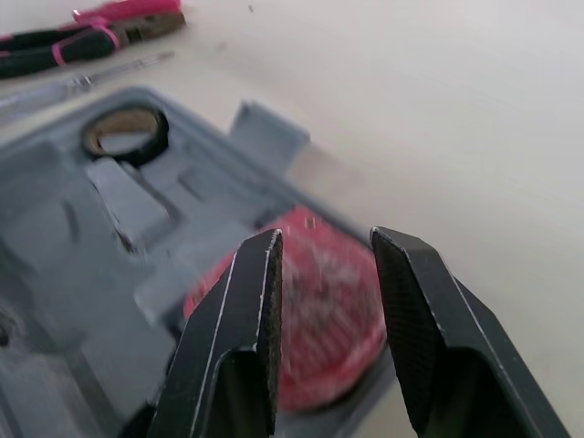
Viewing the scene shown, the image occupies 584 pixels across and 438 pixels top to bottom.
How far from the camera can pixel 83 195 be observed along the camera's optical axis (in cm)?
17.3

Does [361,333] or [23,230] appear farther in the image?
[23,230]

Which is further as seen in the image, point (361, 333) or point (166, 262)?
point (166, 262)

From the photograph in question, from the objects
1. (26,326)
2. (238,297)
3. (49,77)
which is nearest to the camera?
(238,297)

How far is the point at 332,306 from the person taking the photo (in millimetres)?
107

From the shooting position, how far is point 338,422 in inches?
3.81

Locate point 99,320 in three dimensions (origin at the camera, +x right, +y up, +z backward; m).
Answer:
(-0.073, -0.036, -0.132)

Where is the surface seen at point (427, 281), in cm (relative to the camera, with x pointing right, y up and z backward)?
(2.5, -1.1, -6.6)

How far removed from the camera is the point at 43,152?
0.185 metres

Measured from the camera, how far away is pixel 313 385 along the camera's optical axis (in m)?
0.094

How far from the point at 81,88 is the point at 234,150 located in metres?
0.159

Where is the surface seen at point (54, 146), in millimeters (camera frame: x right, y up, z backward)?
(-127, 41, -187)

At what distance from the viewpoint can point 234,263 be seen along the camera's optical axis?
0.074 metres

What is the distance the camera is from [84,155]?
0.188 metres

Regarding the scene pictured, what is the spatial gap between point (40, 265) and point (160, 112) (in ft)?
0.321

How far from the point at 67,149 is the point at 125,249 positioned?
81 mm

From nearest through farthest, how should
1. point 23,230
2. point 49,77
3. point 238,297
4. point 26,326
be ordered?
point 238,297, point 26,326, point 23,230, point 49,77

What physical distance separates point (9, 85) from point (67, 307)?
213 millimetres

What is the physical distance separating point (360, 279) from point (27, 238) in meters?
0.150

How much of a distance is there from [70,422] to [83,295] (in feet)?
0.165

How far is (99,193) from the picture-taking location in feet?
0.540

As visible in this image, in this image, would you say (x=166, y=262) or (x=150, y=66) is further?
(x=150, y=66)

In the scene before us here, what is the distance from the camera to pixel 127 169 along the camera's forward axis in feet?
0.573
